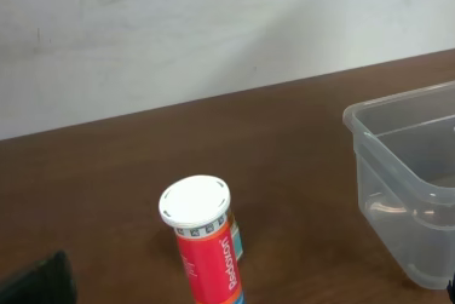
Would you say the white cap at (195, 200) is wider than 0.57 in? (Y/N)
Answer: Y
